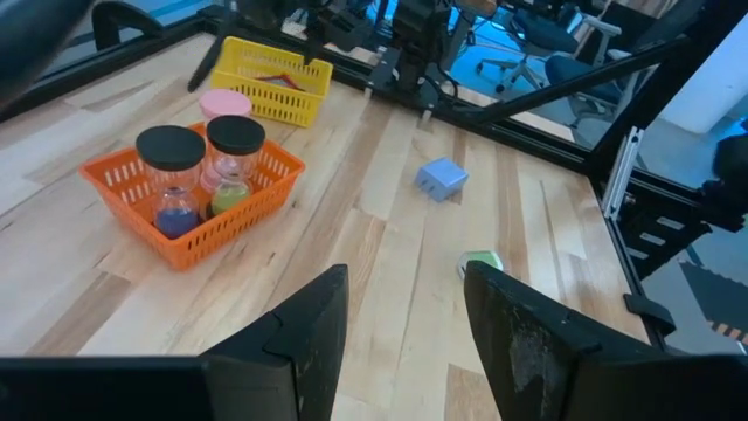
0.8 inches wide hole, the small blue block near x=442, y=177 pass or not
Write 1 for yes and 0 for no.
0

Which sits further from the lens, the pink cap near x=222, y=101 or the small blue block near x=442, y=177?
The small blue block is the more distant one.

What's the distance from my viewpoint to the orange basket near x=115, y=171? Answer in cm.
31.6 centimetres, roughly.

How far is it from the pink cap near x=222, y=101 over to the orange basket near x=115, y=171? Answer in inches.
Around 4.2 inches.

